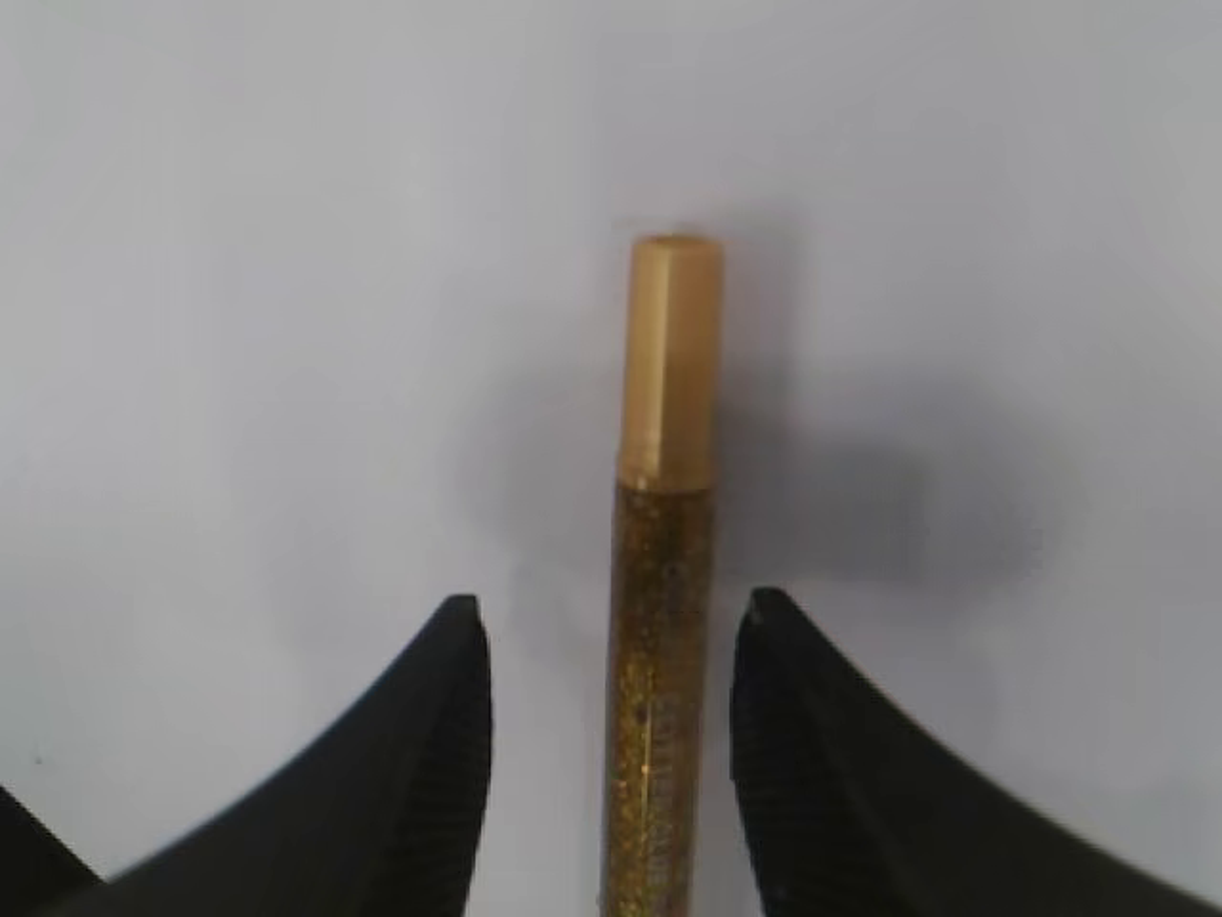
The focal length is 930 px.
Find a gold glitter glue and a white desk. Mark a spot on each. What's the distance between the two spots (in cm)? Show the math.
Gold glitter glue: at (659, 690), depth ≈ 13.2 cm
White desk: at (230, 289), depth ≈ 14.0 cm
Gap in the image plane ≈ 8.6 cm
Depth gap = 14.0 - 13.2 = 0.8 cm
Distance = sqrt(gap in the image plane^2 + depth gap^2) = sqrt(8.6^2 + 0.8^2) = 8.6 cm
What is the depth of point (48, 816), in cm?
18.0
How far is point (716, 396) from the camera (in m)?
0.132
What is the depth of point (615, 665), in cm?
13.4
